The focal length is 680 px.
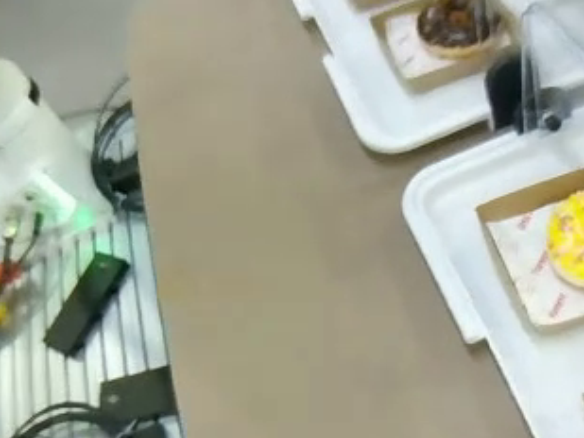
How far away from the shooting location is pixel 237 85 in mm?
834

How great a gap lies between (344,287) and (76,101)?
2217 mm

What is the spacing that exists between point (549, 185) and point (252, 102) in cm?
37.7

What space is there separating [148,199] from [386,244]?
11.55 inches

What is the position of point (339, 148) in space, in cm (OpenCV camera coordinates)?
(4.8, -7.4, 70.6)

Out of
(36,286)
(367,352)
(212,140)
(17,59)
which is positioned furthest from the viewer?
(17,59)

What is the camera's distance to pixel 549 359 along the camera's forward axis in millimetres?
487

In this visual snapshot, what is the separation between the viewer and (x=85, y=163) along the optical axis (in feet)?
3.32

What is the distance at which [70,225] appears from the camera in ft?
3.27

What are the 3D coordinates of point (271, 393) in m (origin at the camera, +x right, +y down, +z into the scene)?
(-0.019, 0.146, 0.563)

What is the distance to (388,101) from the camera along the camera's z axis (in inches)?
28.06

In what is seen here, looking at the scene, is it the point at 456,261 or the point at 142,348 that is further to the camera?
the point at 142,348

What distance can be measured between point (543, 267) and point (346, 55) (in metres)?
0.36

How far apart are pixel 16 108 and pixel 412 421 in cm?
69.3

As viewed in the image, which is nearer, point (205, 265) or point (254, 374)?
point (254, 374)

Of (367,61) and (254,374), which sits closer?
(254,374)

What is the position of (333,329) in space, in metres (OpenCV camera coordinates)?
(0.035, 0.094, 0.580)

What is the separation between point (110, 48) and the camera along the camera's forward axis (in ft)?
8.92

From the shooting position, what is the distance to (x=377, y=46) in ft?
2.55

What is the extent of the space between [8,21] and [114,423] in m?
3.18

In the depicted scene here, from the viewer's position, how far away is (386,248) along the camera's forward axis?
2.005ft

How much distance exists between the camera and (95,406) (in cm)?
77.5

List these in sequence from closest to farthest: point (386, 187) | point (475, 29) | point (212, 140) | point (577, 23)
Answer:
point (577, 23) → point (386, 187) → point (475, 29) → point (212, 140)
